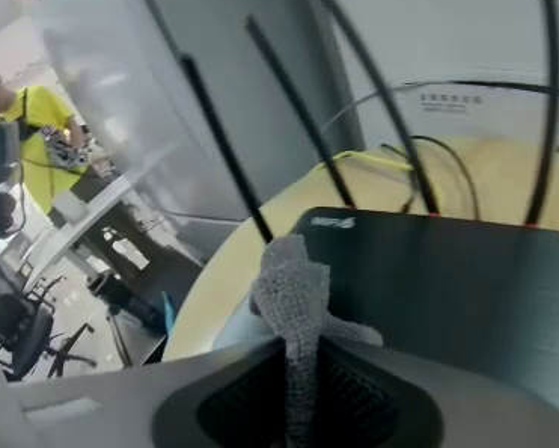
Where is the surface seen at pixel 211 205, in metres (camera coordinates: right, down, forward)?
(-0.132, -0.035, 0.436)

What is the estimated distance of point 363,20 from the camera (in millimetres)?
303

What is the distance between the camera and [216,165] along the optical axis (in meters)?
0.342

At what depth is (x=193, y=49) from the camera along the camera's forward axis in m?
0.271

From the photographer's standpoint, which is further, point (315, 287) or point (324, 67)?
point (324, 67)

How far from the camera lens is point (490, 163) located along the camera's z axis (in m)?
0.227

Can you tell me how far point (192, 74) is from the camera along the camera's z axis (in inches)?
5.73

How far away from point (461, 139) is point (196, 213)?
21.47 inches

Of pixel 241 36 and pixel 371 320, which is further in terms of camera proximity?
pixel 241 36

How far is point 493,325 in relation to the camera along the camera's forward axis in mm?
88

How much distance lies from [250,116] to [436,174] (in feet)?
1.012

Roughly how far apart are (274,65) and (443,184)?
0.772ft

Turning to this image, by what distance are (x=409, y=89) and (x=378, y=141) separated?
5.48 inches

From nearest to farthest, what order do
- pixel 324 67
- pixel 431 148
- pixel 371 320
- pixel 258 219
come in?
1. pixel 371 320
2. pixel 258 219
3. pixel 431 148
4. pixel 324 67

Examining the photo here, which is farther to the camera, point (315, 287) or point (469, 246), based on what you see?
point (469, 246)

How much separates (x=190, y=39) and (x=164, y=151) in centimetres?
19.4

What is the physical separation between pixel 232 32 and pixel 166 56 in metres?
0.140

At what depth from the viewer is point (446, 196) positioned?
0.736ft

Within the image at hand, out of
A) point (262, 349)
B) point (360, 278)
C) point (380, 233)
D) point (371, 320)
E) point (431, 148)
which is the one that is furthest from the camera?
point (431, 148)

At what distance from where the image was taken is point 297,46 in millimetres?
456

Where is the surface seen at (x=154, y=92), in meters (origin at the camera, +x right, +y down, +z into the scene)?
(-0.182, -0.187, 0.282)

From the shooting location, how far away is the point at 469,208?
20.0 cm

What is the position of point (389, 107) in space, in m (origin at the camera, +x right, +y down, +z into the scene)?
(0.077, -0.083, 0.140)
